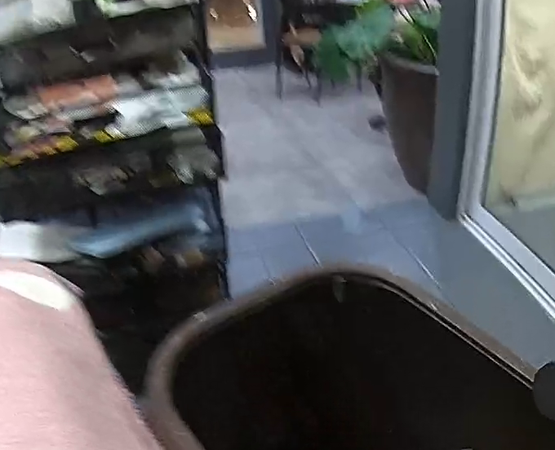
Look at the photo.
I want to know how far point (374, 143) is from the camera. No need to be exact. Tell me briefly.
The camera is 2682 mm from point (374, 143).
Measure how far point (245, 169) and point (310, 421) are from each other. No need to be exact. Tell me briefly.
It's about 2042 mm.
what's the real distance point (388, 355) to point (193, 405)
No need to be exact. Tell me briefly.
That's roughly 161 mm.
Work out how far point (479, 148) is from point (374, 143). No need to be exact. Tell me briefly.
Around 1177 mm, point to point.
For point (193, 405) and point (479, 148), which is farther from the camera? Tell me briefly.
Looks like point (479, 148).
